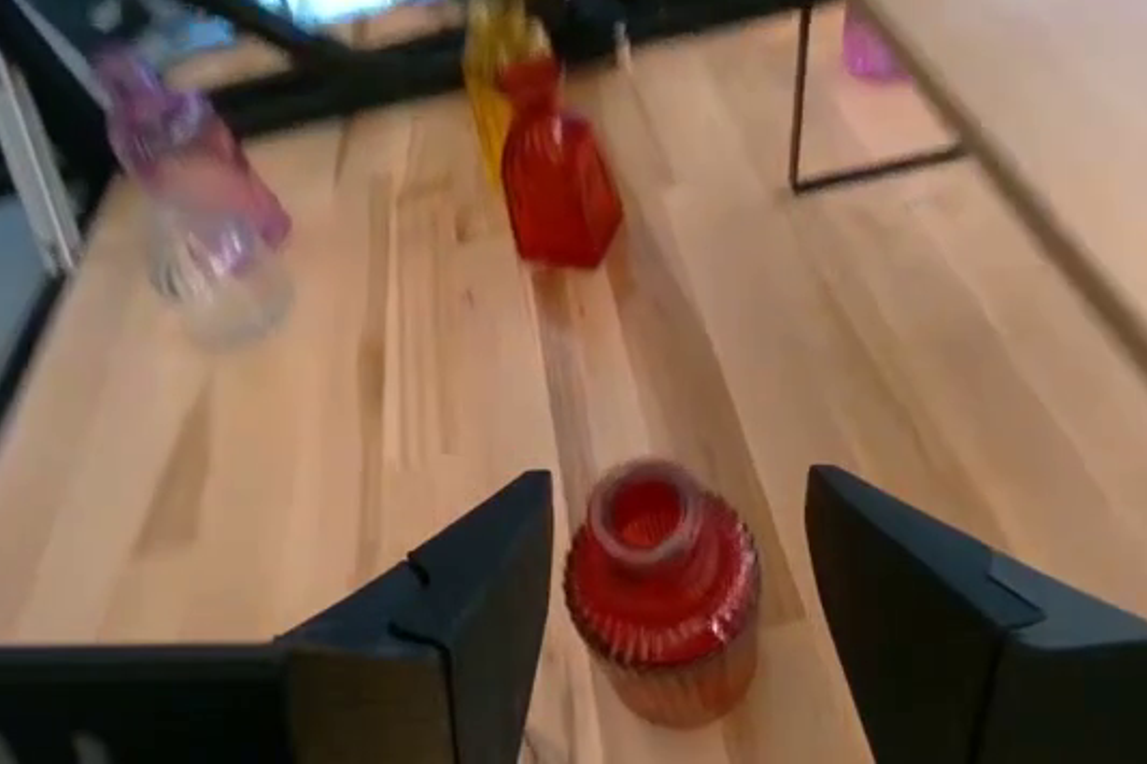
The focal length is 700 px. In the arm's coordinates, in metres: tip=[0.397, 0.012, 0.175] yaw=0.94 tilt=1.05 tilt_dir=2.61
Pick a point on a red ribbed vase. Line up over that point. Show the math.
Red ribbed vase: pixel (655, 575)
Spot straight below the gripper: (726, 748)
Error right in the picture ~ -0.013 m
Error up in the picture ~ 0.018 m
Picture right, in the arm's axes = (cos(yaw), sin(yaw)) = (cos(0.94), sin(0.94)) = (0.590, 0.808)
Picture up, in the arm's axes = (-sin(yaw), cos(yaw)) = (-0.808, 0.590)
Move = error right * picture right + error up * picture up = -0.013 * (0.590, 0.808) + 0.018 * (-0.808, 0.590) = (-0.022, 0.000) m
New position = tip + move = (0.397, 0.012) + (-0.022, 0.000) = (0.375, 0.012) m
Length of the move = sqrt((-0.022)**2 + 0.000**2) = 0.022 m
Lined up to begin with (within 0.02 m)? 0.022 >= 0.02, so no
